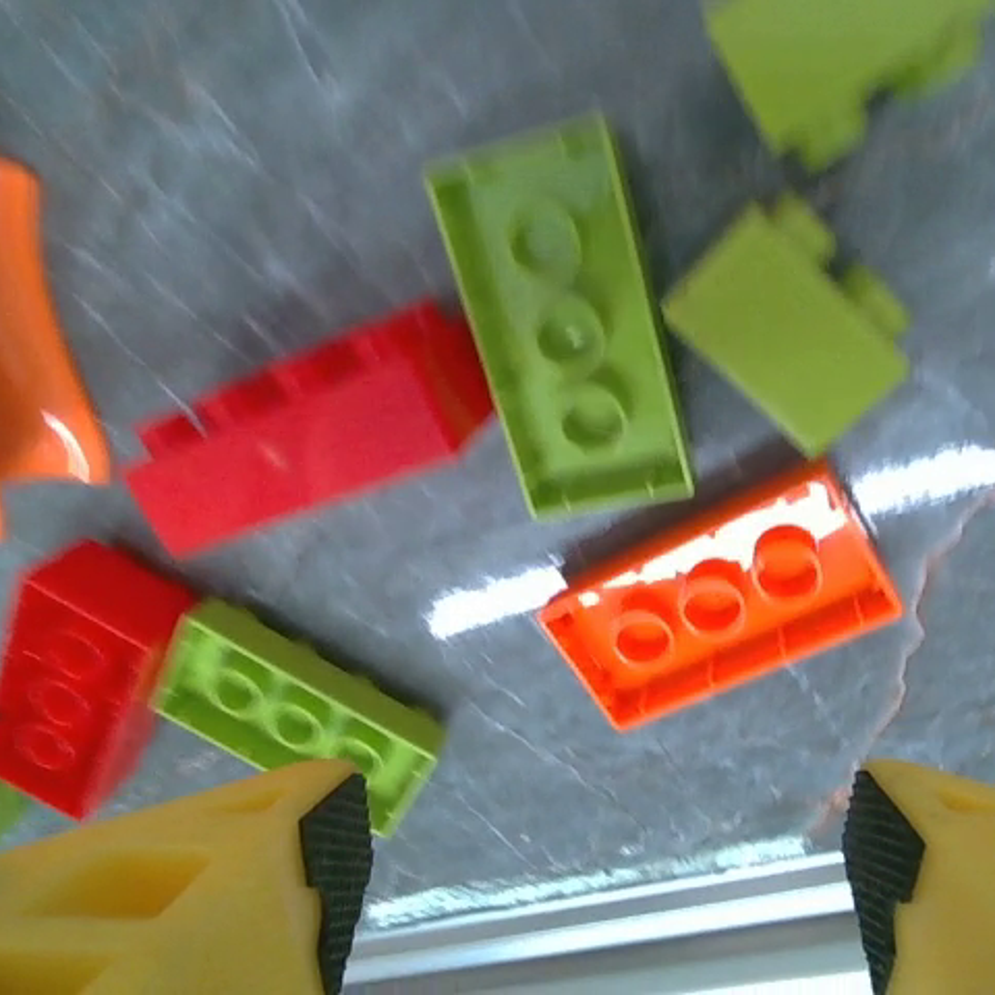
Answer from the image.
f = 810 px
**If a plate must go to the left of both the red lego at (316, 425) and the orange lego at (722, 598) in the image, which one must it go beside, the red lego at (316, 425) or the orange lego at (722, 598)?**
the red lego

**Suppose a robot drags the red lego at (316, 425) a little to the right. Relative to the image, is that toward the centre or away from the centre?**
toward the centre

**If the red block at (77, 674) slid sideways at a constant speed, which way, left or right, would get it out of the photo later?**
right

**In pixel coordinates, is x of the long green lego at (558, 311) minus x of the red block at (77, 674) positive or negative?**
positive

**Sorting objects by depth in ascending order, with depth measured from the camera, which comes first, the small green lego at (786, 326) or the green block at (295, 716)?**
the small green lego

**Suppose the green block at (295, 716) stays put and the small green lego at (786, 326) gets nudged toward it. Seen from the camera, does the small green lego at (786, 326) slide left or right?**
left

